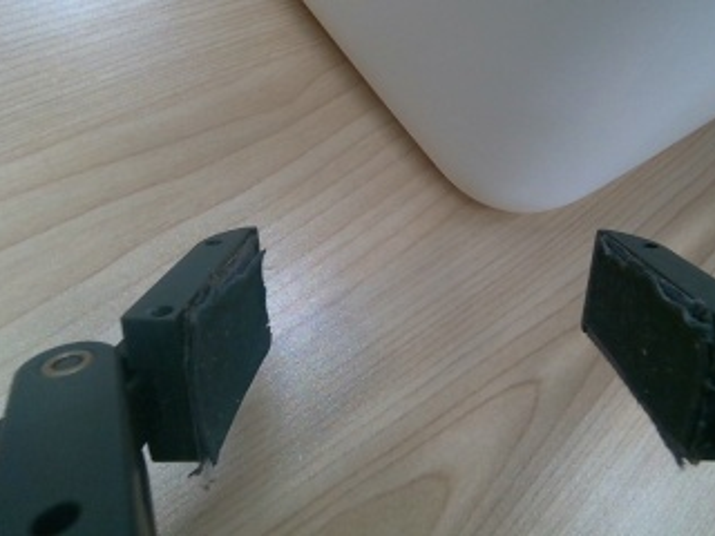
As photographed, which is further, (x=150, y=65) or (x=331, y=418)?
(x=150, y=65)

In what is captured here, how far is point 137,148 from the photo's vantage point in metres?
0.149

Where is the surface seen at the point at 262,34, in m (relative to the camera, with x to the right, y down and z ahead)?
(-0.034, -0.085, 0.178)

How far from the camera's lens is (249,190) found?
0.490 feet

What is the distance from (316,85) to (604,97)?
0.099m

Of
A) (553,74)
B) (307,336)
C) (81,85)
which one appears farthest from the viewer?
(81,85)

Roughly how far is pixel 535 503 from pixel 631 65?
10.9 centimetres

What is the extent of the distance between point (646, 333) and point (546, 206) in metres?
0.071

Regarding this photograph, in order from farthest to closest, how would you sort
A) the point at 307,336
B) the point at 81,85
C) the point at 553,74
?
the point at 81,85
the point at 307,336
the point at 553,74

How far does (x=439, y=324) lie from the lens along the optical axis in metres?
0.141

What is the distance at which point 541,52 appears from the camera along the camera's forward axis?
105 millimetres

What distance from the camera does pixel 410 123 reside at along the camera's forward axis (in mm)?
154

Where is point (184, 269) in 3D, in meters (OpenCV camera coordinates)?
(-0.029, 0.000, 0.085)

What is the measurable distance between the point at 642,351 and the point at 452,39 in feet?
0.286

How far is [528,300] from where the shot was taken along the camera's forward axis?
0.149 m

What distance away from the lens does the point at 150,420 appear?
0.076m

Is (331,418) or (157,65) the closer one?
(331,418)

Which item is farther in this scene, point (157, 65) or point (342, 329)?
point (157, 65)

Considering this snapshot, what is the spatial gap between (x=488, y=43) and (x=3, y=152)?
0.441 ft

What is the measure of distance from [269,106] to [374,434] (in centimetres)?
11.0

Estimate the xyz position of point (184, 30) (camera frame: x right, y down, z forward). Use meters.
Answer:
(-0.060, -0.083, 0.172)

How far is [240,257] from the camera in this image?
93 mm

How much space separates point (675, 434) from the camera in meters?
0.075
